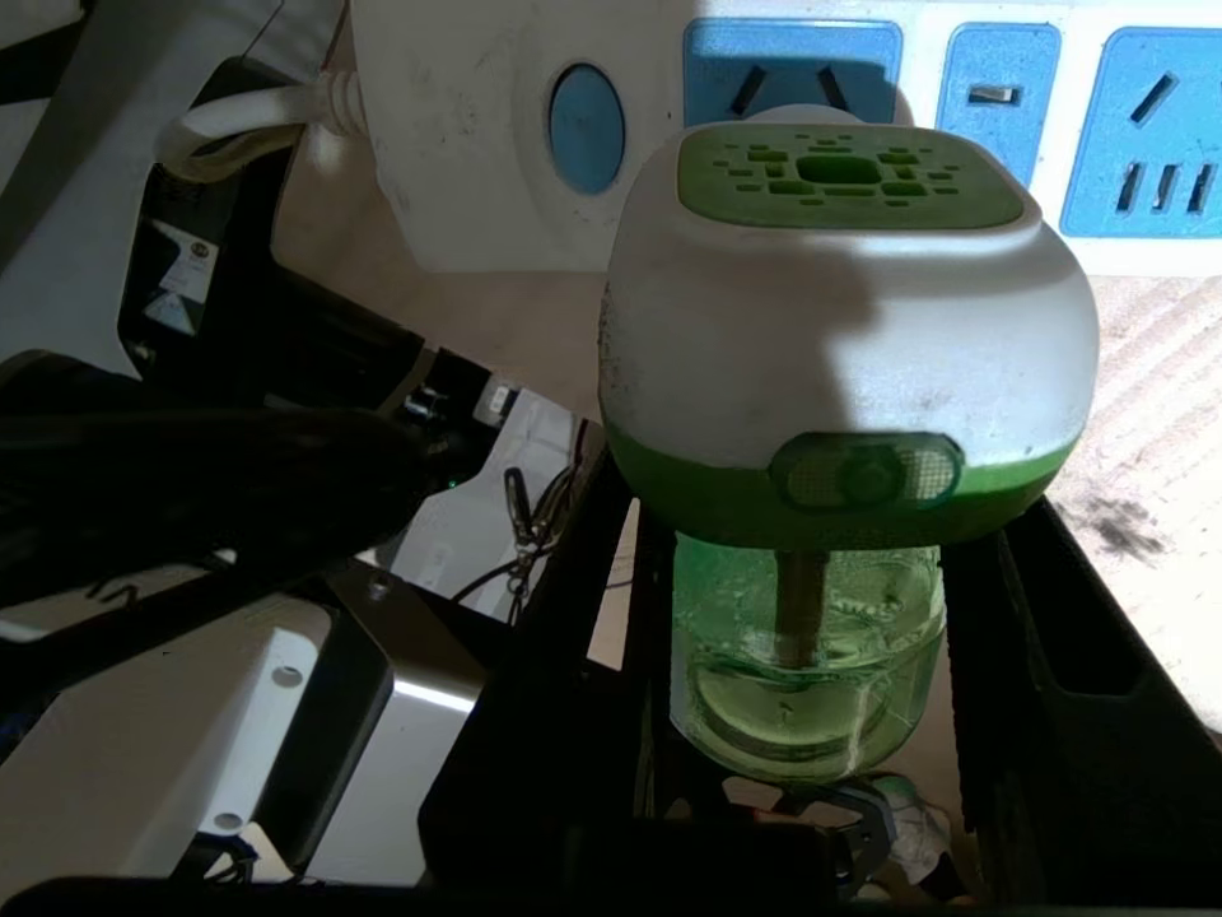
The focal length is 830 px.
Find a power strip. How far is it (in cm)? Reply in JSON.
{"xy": [1176, 116], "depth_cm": 17.2}
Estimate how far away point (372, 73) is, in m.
0.162
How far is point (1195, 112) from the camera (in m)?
0.171
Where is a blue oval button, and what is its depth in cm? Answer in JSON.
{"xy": [583, 116], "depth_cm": 16.3}
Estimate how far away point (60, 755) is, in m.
0.257
